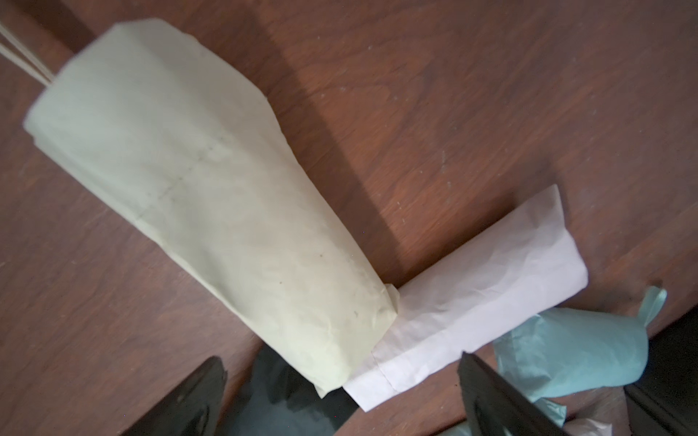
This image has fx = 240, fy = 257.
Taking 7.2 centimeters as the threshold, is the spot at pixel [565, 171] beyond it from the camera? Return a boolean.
True
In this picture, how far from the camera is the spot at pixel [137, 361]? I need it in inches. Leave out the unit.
6.4
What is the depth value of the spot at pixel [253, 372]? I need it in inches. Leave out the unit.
6.3
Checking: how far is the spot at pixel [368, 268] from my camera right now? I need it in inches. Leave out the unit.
5.1
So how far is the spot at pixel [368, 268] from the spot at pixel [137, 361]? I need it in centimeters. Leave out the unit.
16.7
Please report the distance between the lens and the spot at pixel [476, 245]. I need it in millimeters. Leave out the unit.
156
